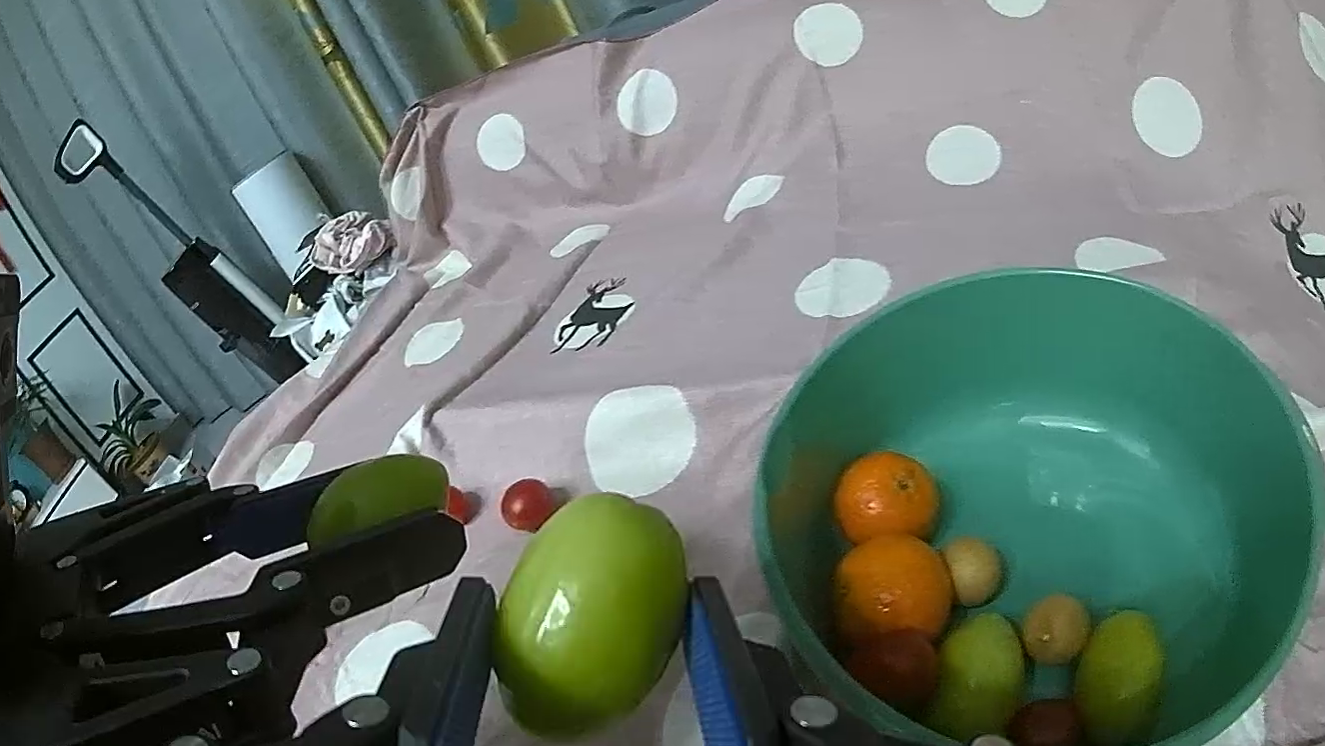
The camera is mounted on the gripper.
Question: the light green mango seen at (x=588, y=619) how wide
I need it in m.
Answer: 0.033m

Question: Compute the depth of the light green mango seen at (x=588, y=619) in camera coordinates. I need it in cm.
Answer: 10.1cm

